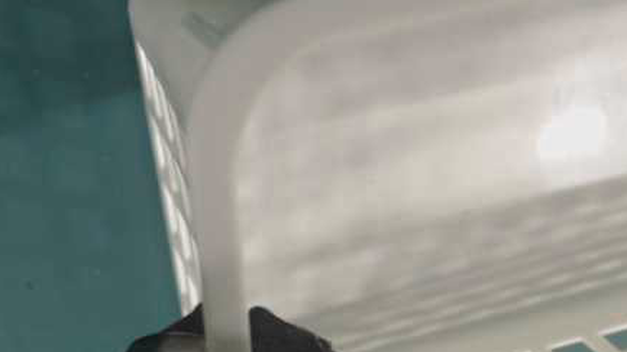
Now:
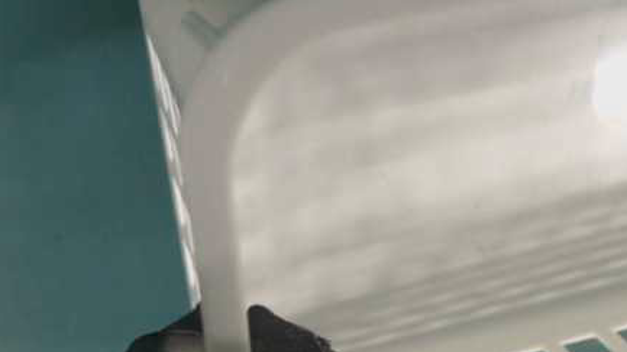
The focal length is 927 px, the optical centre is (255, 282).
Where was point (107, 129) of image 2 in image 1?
[103, 172]
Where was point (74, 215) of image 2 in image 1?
[64, 264]
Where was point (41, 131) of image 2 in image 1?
[29, 173]
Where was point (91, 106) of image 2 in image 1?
[86, 147]
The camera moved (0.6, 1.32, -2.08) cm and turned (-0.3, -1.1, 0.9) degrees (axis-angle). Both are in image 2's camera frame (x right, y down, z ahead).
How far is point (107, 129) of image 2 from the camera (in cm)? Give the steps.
Same point in image 1: (103, 172)
Lens distortion: small
With the camera's turn undone = (103, 172) rotated by (0.3, 1.1, -0.9) degrees = (119, 170)
Shift in y = 170 − 129 = 41 px
Pixels from centre = 170 − 282 = -112 px
Depth = (focal length × move down − pixels from centre × move ahead) ÷ shift = (927 × 1.32 − (-112) × (-2.08)) ÷ 41 = (1223.64 − 232.96) ÷ 41 = 990.68 ÷ 41 = 24.2 cm
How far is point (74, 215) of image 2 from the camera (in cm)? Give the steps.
Same point in image 1: (64, 264)
Lens distortion: small
With the camera's turn undone = (64, 264) rotated by (0.3, 1.1, -0.9) degrees = (82, 262)
Shift in y = 262 − 215 = 47 px
Pixels from centre = 262 − 282 = -20 px
Depth = (focal length × move down − pixels from centre × move ahead) ÷ shift = (927 × 1.32 − (-20) × (-2.08)) ÷ 47 = (1223.64 − 41.6) ÷ 47 = 1182.04 ÷ 47 = 25.1 cm
